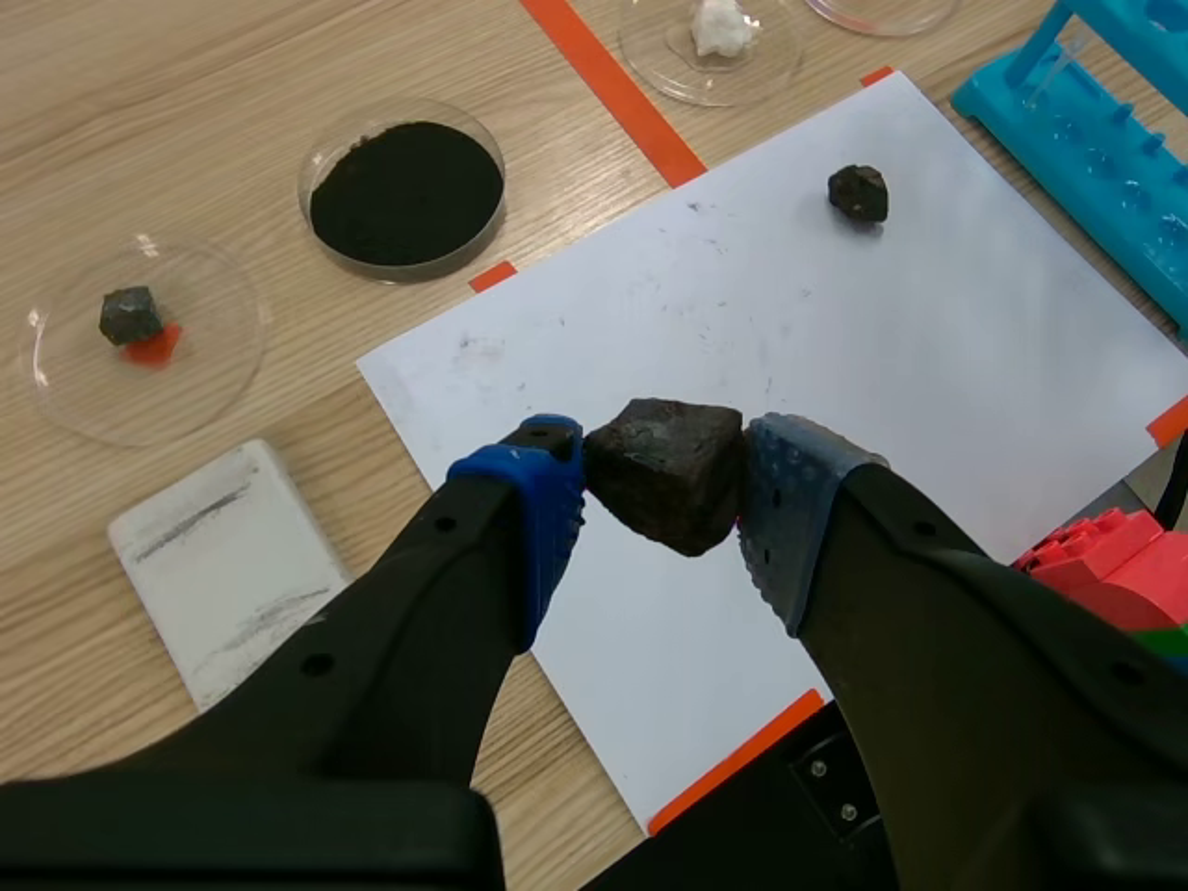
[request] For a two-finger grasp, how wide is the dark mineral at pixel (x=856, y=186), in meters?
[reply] 0.024 m
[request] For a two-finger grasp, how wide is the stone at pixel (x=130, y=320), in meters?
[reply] 0.021 m
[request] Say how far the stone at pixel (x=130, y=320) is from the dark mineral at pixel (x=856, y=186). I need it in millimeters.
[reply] Just about 302 mm.
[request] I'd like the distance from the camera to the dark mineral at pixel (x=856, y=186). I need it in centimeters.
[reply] 31.6 cm from the camera.
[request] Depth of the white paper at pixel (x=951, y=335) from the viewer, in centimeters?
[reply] Its depth is about 31.3 cm.
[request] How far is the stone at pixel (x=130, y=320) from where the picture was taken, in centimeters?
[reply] 27.9 cm or so.
